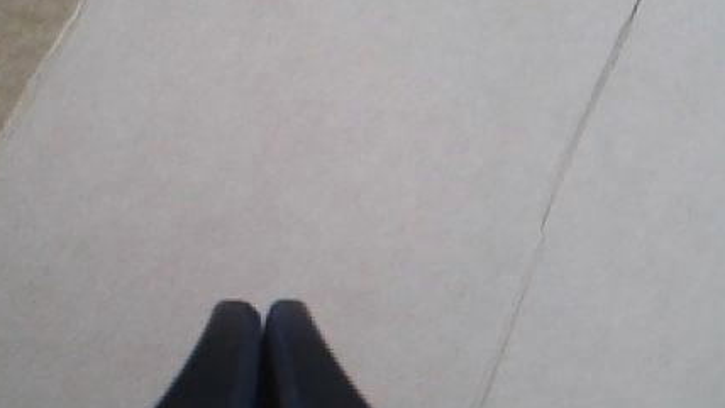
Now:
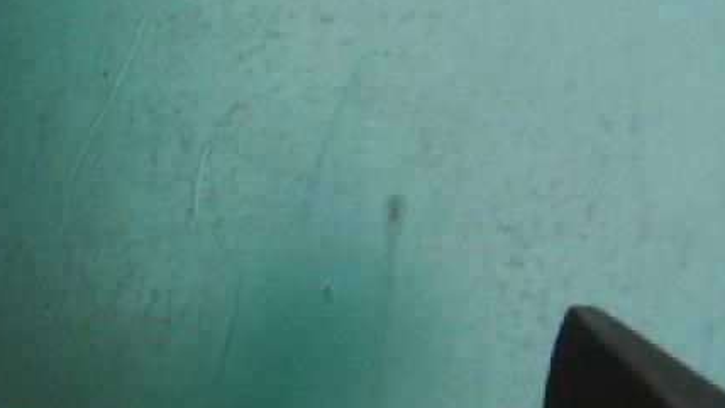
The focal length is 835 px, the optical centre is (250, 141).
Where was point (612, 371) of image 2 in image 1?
on the gripper
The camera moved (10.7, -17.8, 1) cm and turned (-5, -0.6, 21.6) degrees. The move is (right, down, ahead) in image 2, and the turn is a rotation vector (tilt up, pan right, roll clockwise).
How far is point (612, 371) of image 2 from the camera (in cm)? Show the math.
In image 1: it moves with the camera, so can't triangulate
Depth: about 10.3 cm
